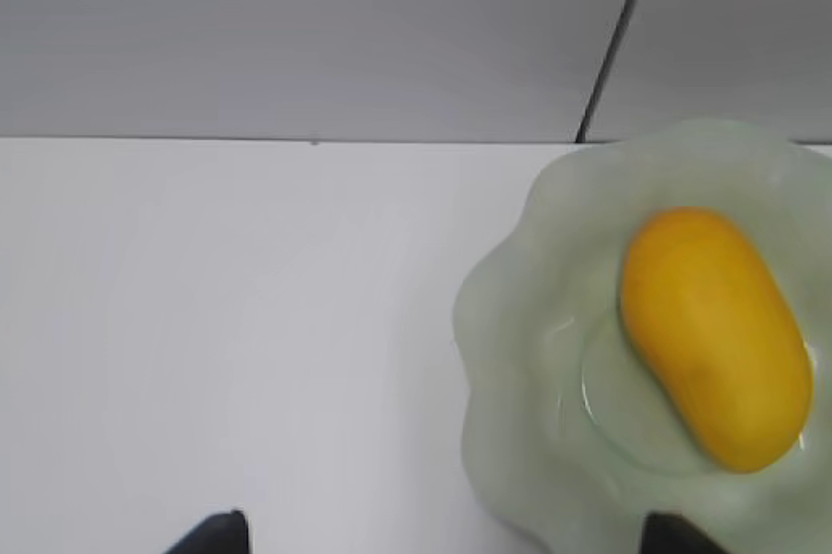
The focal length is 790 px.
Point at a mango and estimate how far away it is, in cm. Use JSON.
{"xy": [708, 321], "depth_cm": 33.8}
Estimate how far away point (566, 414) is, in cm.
37.0
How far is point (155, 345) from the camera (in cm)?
38.9
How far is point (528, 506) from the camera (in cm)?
33.0
